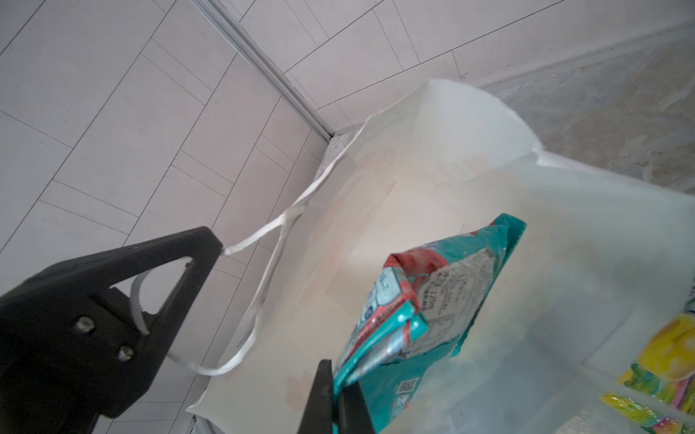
- Tell me how far into the scene point (175, 100) sits, measured from the camera.
A) 0.241 m
B) 0.521 m
- B)
- How far does the camera sit from point (248, 158)?
A) 0.633 m
B) 1.075 m
- A)
- Please determine whether point (207, 68) is closer to the camera than point (52, 94).
A) Yes
B) No
- B)
- What depth does the camera see point (62, 57) at?
A) 0.415 m
B) 0.293 m
- A)
- What's the length of the vector from point (248, 158) to point (175, 100)?
A) 0.182 m
B) 0.398 m
- A)
